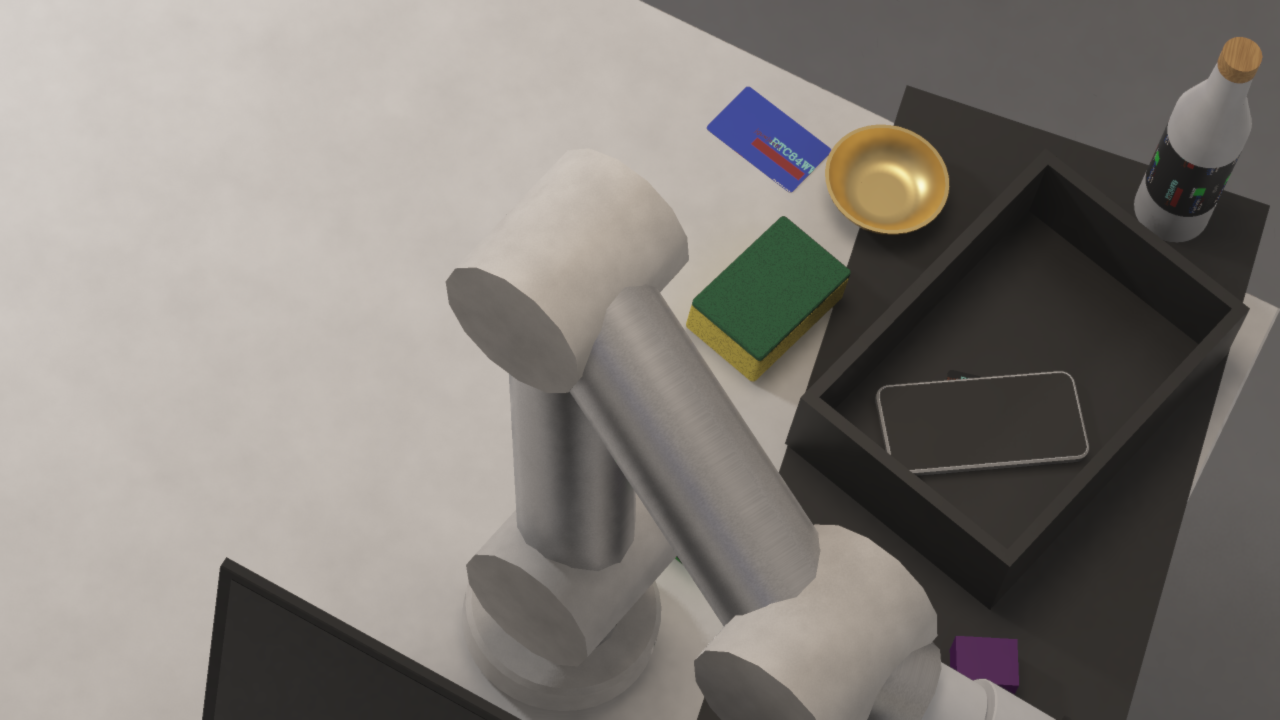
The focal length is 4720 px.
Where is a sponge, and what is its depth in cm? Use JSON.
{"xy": [767, 298], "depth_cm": 356.3}
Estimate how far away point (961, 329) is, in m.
3.615
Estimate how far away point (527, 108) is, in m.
3.662
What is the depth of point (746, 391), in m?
3.570
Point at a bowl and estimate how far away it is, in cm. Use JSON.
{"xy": [886, 179], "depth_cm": 366.9}
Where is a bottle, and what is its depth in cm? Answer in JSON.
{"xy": [1199, 147], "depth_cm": 355.9}
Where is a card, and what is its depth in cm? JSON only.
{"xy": [769, 139], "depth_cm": 367.6}
